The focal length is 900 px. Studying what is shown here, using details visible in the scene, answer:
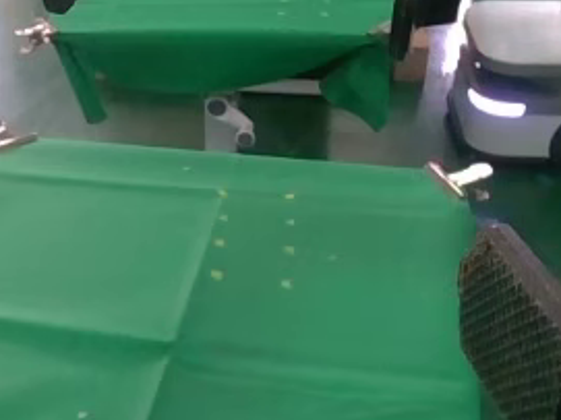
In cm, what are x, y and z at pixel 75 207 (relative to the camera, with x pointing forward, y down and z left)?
(101.4, -0.2, 23.6)

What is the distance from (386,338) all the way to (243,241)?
199 millimetres

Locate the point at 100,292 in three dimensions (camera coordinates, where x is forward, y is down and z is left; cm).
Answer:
(89.2, 8.3, 18.2)

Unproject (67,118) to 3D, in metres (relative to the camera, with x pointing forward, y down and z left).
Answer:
(2.673, -0.277, 0.648)

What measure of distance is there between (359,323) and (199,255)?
0.603 ft

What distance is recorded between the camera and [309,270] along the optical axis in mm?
960

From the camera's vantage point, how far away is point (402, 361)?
0.861m

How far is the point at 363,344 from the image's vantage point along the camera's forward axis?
0.873 meters

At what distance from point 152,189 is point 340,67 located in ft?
1.801

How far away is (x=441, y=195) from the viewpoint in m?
1.106

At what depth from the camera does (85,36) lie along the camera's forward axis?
1.486 meters

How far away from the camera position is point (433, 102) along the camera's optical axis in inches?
105.71

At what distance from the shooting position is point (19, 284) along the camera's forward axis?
34.99 inches

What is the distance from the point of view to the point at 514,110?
226.0 centimetres

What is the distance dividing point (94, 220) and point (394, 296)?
0.333 meters

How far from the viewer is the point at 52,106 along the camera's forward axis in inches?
107.74
